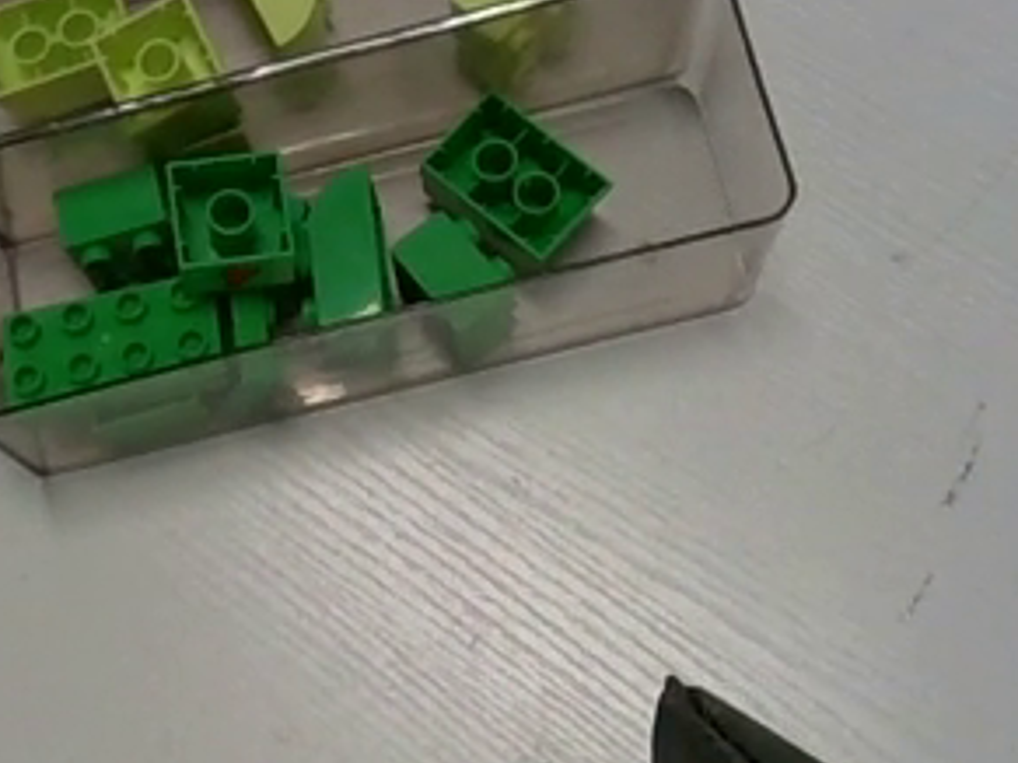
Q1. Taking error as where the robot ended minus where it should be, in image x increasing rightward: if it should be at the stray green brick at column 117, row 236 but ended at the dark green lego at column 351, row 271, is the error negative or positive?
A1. positive

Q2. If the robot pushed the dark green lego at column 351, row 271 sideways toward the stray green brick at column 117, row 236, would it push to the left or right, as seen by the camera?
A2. left

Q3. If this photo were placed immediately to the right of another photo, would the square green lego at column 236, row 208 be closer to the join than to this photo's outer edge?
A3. yes

